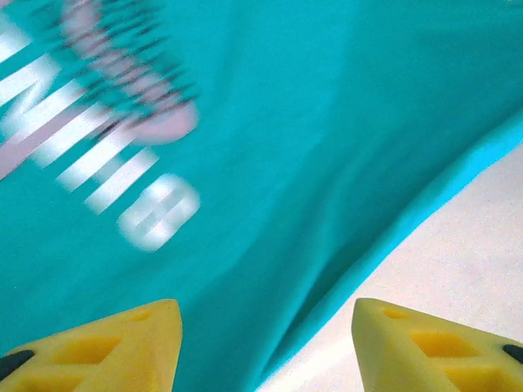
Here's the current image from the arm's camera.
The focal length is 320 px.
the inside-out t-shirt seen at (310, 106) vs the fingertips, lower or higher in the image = higher
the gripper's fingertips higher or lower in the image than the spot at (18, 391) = higher
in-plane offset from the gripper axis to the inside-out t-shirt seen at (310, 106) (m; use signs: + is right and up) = [0.029, 0.034]
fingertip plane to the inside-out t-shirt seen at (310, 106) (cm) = 14.3
